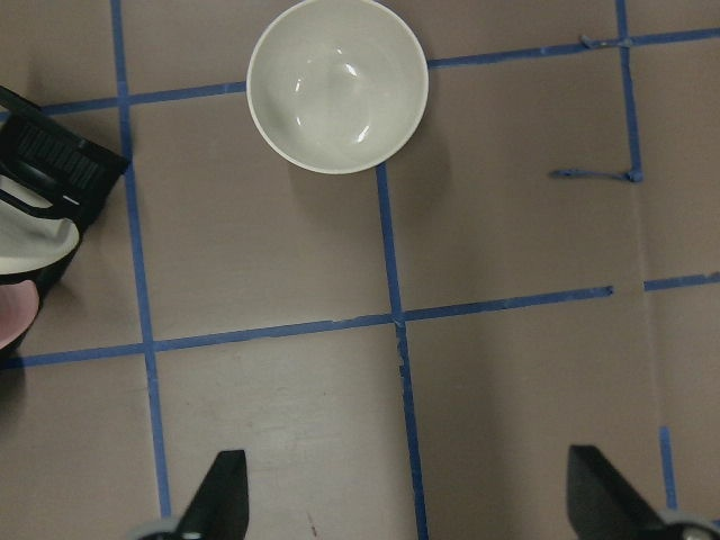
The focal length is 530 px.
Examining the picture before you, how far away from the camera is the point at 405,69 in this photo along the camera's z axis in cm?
43.3

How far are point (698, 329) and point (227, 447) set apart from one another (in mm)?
450

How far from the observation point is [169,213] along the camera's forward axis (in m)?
0.467

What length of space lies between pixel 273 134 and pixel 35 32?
230 mm

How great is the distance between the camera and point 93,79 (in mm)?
454

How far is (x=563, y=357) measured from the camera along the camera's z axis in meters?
0.486

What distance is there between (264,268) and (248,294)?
28mm

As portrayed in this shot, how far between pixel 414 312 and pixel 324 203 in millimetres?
128

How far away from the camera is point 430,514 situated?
1.642ft

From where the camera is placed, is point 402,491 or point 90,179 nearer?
point 90,179

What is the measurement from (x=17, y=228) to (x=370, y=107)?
0.304 meters

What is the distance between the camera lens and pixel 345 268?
474mm

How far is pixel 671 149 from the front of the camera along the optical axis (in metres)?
0.466

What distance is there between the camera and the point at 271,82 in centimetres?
45.1

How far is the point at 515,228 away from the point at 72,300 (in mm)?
404

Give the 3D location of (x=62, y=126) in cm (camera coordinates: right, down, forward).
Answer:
(-25.9, -12.0, 44.3)

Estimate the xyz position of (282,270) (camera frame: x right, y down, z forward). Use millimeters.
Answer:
(-78, 2, 474)

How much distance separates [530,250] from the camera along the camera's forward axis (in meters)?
0.475

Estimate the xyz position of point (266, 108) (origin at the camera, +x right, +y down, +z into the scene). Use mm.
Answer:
(-86, -133, 436)
